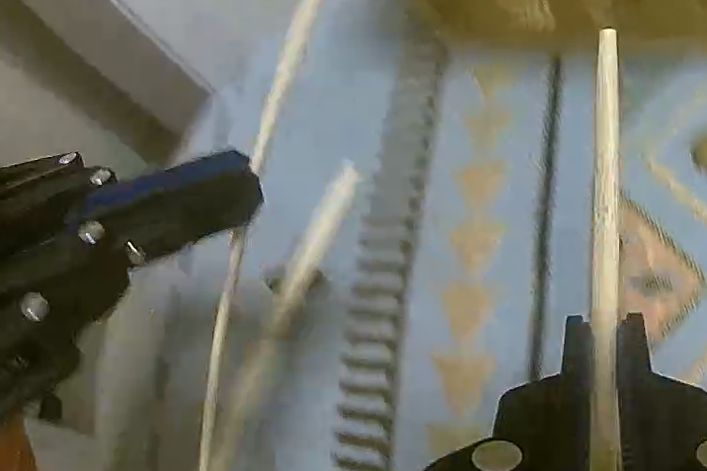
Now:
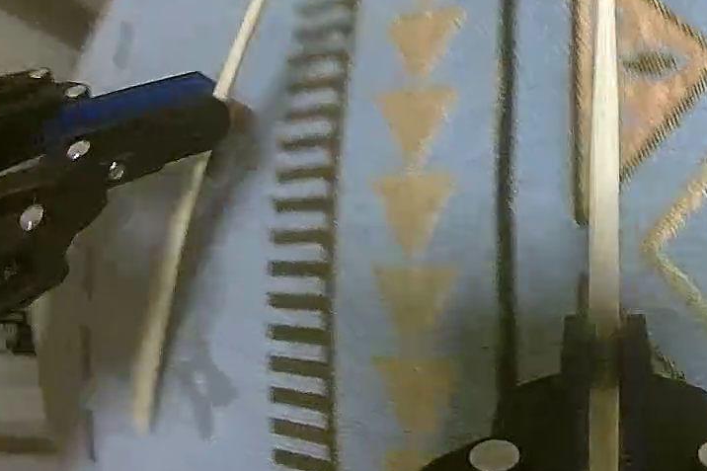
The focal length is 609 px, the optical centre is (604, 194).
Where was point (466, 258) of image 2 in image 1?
hidden
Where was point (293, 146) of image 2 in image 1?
[362, 315]
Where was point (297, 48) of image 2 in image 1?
[367, 232]
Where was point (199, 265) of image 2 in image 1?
[273, 399]
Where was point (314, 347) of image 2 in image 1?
out of view
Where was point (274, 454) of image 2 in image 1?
out of view
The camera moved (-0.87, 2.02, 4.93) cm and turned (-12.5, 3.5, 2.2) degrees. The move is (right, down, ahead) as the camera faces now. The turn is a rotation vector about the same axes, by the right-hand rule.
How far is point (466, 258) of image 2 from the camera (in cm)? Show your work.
Same point in image 1: hidden, so can't triangulate
Depth ≈ 16.7 cm
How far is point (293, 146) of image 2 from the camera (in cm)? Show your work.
Same point in image 1: (362, 315)
Lens distortion: too large to triangulate
Depth ≈ 19.3 cm
